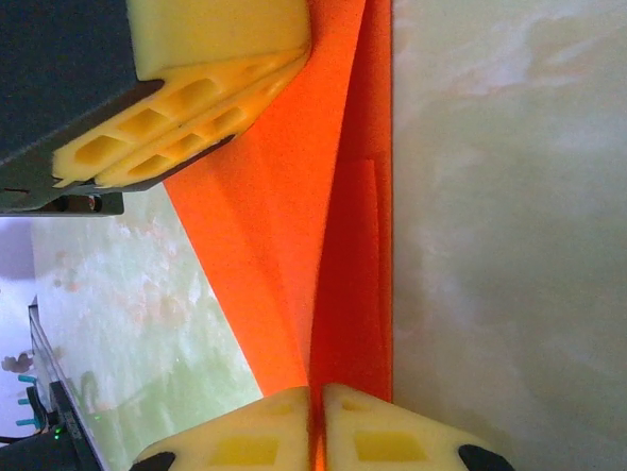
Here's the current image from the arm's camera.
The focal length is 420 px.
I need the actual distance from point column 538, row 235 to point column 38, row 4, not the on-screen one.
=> 89 millimeters
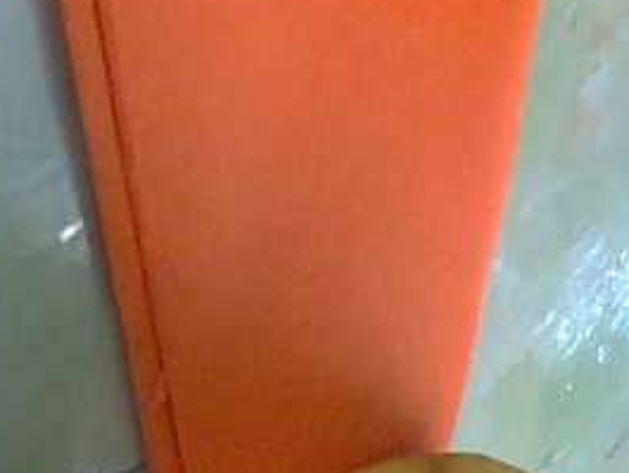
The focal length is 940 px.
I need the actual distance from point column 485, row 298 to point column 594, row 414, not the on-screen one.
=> 35 millimeters
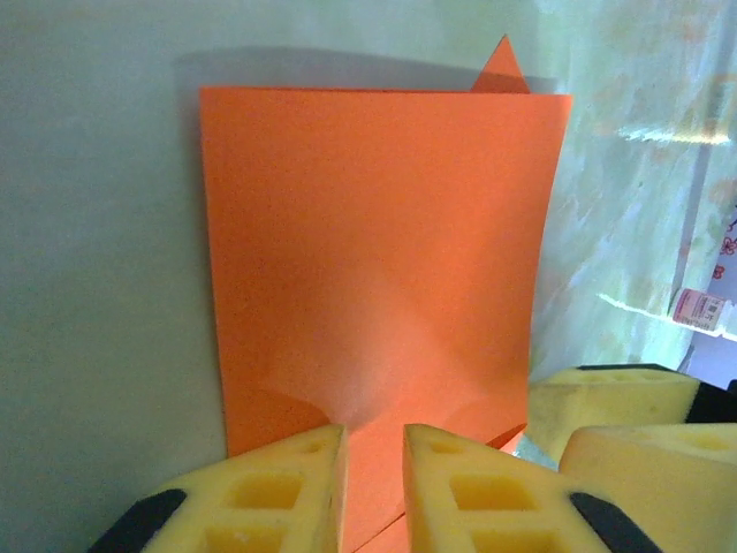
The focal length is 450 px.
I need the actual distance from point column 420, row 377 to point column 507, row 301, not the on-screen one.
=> 38 millimeters
